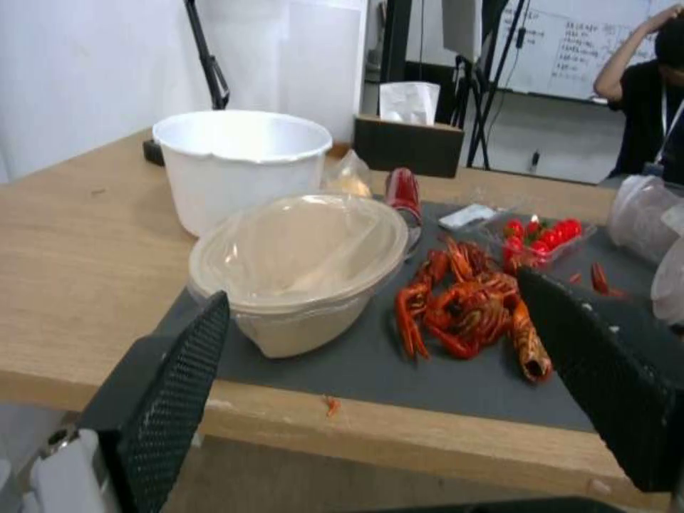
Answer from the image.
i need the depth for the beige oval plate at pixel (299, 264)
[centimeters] The depth is 31.5 cm.
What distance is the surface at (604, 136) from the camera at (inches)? Approximately 108.9 in.
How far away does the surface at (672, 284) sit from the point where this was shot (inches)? Looks like 14.2 in.
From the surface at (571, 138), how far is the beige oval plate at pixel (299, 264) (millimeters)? Somewhere around 3218 mm.
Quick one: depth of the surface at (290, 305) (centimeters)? 23.1 cm from the camera.
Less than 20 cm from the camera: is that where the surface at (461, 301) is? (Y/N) N
